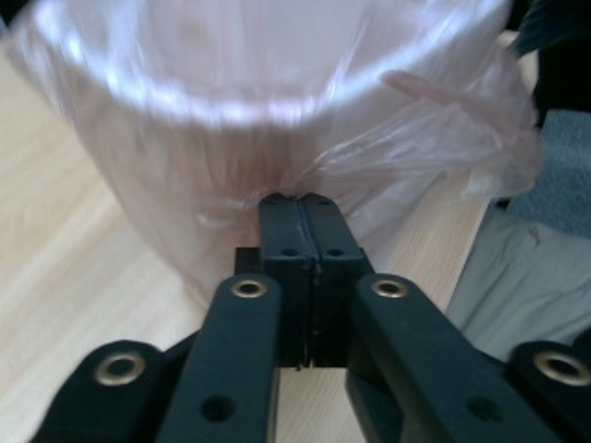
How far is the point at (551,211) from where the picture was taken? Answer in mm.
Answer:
~1129 millimetres.
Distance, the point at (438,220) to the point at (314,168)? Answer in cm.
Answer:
~15.2 centimetres.
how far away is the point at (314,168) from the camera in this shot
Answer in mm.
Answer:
~144 millimetres.
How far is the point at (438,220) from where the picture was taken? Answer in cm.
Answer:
~26.9 centimetres.
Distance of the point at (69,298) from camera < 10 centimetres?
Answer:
No.
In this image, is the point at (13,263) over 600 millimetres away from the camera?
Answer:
No.
